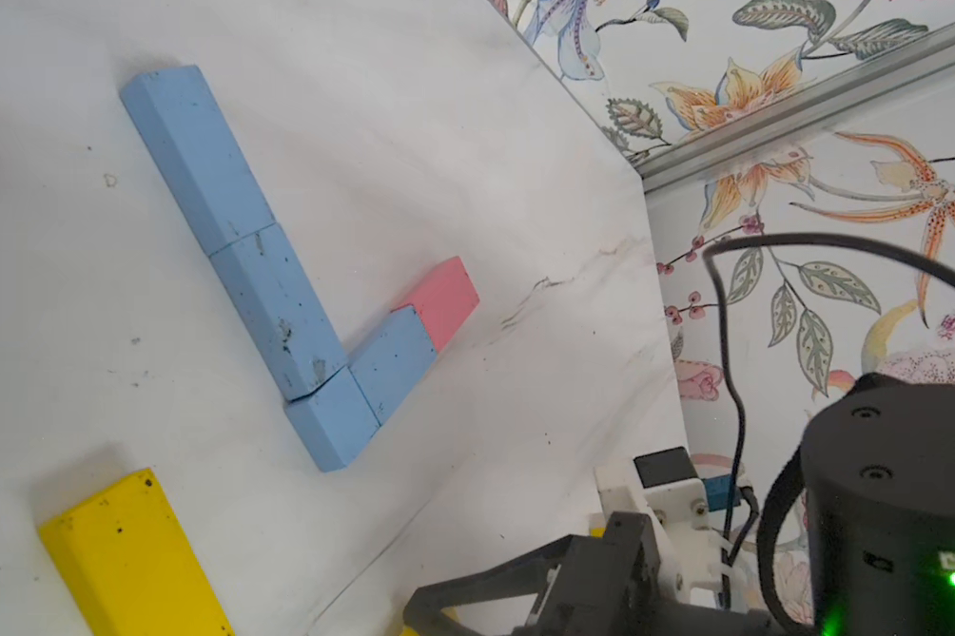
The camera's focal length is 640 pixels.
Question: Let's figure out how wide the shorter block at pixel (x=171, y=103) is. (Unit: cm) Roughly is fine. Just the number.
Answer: 3

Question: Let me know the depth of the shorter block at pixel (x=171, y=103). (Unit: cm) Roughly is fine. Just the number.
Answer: 23

